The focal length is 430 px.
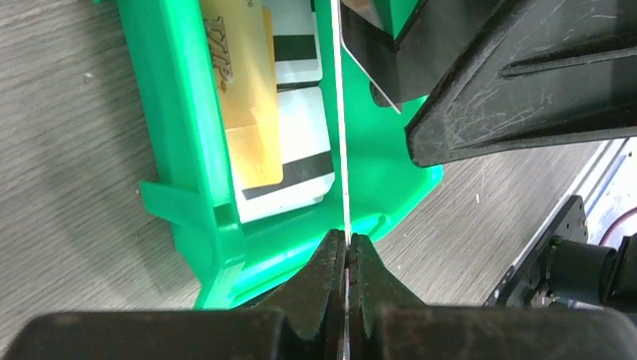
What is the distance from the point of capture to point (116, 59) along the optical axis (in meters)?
0.19

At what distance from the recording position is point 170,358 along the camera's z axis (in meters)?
0.03

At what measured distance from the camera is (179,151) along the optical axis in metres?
0.17

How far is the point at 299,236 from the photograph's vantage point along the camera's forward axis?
8.43 inches

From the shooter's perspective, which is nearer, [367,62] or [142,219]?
[367,62]

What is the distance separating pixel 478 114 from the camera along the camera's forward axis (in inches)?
4.80

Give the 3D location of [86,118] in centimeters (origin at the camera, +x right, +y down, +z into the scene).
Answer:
(-9.6, -2.6, 18.9)

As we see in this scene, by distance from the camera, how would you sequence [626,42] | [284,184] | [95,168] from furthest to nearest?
[284,184], [95,168], [626,42]

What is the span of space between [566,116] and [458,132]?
33 mm

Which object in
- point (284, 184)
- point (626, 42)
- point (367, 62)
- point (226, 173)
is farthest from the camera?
point (284, 184)

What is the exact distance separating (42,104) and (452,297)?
0.32 m

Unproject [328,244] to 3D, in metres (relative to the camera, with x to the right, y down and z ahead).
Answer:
(0.003, 0.019, 0.126)

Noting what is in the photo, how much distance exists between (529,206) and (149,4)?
407mm

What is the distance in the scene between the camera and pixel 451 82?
0.387 ft

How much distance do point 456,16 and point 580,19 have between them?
69 millimetres

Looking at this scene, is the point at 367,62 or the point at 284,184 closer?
the point at 367,62

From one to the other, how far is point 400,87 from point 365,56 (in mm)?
27

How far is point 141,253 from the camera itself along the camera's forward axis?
0.20 meters

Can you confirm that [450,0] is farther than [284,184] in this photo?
No

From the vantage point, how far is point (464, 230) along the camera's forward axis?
367 mm

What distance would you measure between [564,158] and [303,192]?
387 mm

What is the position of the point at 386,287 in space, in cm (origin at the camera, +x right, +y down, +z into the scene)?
(1.5, 2.3, 9.1)

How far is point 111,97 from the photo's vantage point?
7.64 inches
